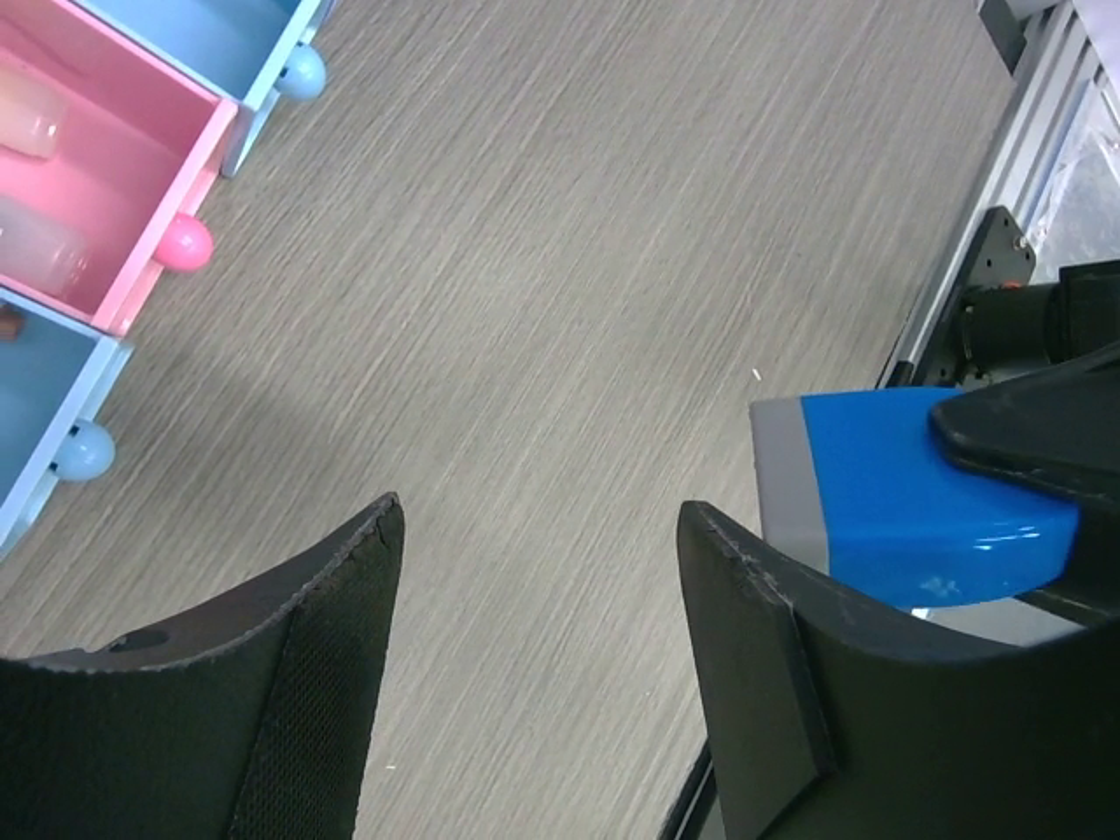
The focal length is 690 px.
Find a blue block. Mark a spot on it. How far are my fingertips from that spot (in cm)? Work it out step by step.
Where the fingertips would meet: at (546, 508), depth ≈ 14.9 cm
Blue block: at (861, 499), depth ≈ 11.6 cm
Forward = object depth - fingertip depth = 11.6 - 14.9 = -3.3 cm
Right of the fingertips ≈ 5.4 cm
Down from the fingertips ≈ -0.5 cm
Total distance = √(forward² + right² + down²) = √((-3.3)² + 5.4² + (-0.5)²) = 6.3 cm
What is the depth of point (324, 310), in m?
0.283
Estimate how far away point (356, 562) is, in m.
0.110
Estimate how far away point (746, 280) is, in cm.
40.3
